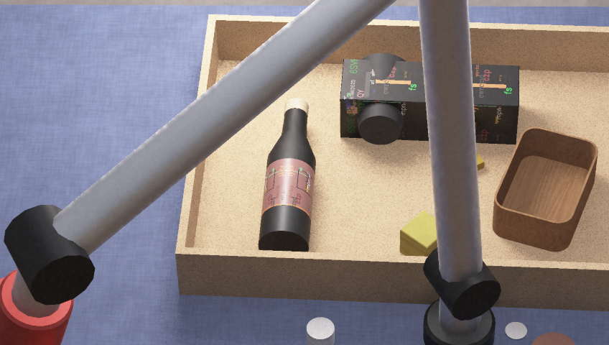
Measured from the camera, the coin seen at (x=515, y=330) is 8.0 ft away.
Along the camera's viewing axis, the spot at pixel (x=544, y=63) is 8.9 ft out.
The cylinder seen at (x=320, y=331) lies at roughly 7.9 ft from the camera.
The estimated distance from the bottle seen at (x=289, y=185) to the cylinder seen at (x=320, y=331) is 0.6 ft.
